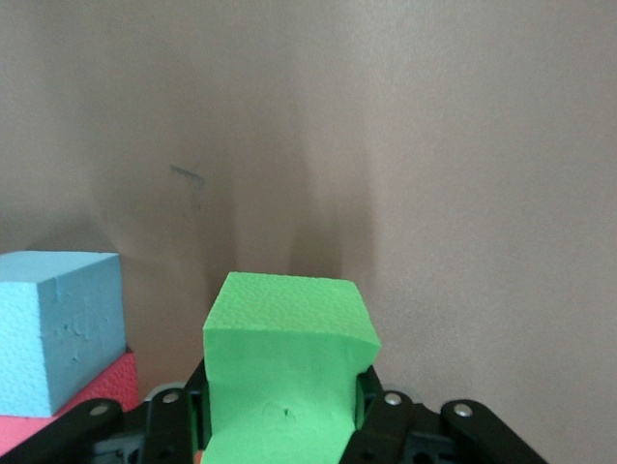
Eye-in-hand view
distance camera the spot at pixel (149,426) 3.8 in.
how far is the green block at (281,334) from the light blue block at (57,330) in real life 4.3 in.
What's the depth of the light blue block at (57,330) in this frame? 6.4 in.
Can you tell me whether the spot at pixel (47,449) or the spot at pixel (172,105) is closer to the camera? The spot at pixel (47,449).
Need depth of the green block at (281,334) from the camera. 4.9 in.
